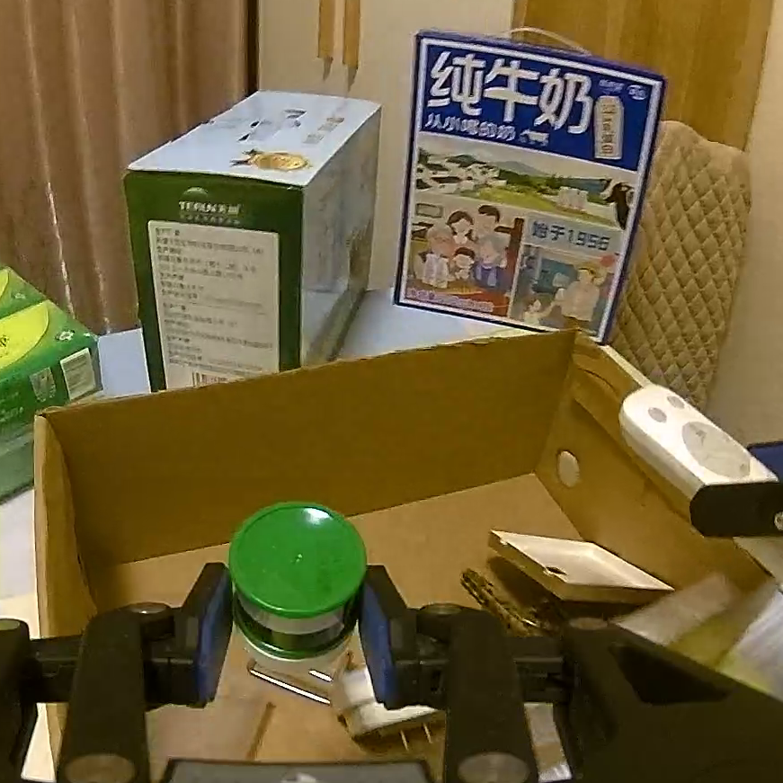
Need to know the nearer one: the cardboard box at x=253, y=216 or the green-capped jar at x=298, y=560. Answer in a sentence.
For the cardboard box at x=253, y=216 versus the green-capped jar at x=298, y=560, closer to the camera is the green-capped jar.
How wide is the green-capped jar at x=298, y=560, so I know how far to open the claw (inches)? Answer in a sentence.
From the image, the width of the green-capped jar at x=298, y=560 is estimated at 1.1 inches.
